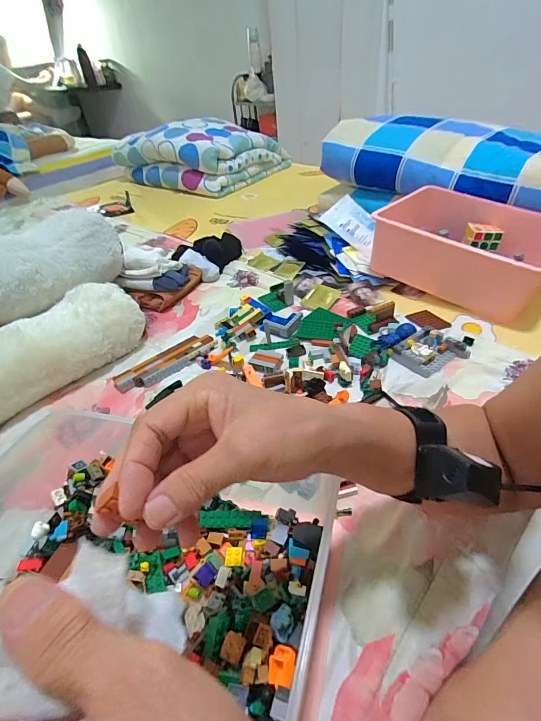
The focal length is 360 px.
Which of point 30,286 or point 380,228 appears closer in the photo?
point 30,286

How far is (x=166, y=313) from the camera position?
2.429 feet

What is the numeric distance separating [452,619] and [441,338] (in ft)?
1.248

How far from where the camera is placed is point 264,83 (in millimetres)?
2221

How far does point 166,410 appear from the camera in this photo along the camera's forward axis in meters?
0.203

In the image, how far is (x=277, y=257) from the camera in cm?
89.4

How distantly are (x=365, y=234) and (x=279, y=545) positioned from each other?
656 mm

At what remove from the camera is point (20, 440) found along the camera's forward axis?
509 mm

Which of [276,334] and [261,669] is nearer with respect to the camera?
[261,669]

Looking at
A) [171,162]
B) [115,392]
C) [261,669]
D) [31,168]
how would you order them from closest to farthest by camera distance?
[261,669] → [115,392] → [171,162] → [31,168]

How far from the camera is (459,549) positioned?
0.337 meters

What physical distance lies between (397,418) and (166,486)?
16.3cm

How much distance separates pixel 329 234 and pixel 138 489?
27.70 inches

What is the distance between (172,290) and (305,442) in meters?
0.614

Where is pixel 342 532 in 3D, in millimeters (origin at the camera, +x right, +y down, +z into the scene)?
(74, 176, 363)

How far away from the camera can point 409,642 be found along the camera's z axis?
0.284 metres

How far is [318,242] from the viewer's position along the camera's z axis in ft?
2.606

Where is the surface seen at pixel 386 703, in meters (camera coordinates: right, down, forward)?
(0.087, 0.257, 0.261)

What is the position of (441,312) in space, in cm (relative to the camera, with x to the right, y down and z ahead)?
(30.4, -8.4, 63.7)

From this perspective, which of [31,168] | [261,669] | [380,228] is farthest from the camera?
[31,168]

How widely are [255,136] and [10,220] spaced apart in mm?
882

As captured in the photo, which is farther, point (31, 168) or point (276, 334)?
point (31, 168)

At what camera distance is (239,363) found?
0.595 metres
